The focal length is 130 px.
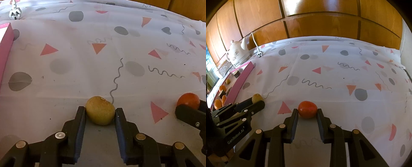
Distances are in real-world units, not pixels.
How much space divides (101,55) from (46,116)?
0.12 m

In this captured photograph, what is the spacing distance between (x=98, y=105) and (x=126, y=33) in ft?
0.63

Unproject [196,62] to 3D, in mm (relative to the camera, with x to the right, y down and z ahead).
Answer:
(212, -45, 237)

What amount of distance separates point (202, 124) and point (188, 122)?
0.070 feet

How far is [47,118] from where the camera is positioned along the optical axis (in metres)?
0.11

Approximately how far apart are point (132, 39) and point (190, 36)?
22.9 centimetres

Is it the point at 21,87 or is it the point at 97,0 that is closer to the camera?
the point at 21,87

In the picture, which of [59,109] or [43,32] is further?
[43,32]

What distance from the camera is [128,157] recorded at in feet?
0.22

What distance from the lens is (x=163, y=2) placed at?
387 mm

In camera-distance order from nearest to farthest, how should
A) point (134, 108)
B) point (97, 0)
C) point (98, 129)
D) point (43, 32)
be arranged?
point (98, 129)
point (134, 108)
point (43, 32)
point (97, 0)

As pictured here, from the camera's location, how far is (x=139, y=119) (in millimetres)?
129

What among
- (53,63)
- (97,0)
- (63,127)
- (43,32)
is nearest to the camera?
(63,127)

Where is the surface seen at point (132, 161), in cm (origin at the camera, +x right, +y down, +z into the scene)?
(1.8, 4.7, 6.7)

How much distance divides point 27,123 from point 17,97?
0.03m

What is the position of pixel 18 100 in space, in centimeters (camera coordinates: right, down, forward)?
(-8.8, 1.9, 11.5)

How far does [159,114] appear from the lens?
137 millimetres

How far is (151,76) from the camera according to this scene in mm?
179

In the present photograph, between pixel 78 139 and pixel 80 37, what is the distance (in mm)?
175

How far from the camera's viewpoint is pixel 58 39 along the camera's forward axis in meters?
0.20

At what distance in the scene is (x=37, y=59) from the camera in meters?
0.16

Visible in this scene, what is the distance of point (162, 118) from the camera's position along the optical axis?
0.13 meters

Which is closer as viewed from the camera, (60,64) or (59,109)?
(59,109)
